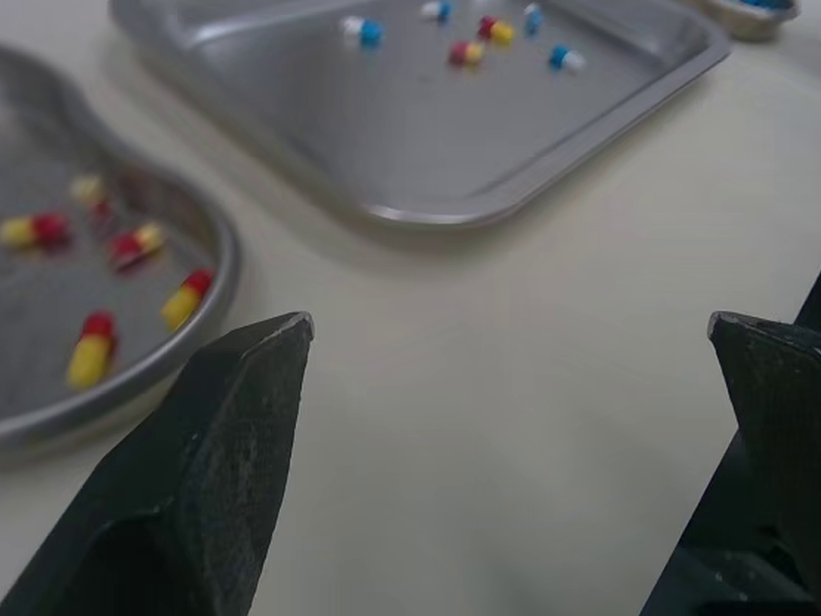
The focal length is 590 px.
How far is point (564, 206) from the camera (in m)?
0.239
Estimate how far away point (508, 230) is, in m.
0.220
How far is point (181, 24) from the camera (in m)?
0.264
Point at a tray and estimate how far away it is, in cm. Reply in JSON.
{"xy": [45, 138], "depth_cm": 19.1}
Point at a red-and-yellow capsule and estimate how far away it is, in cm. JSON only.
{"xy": [181, 305], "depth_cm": 15.8}
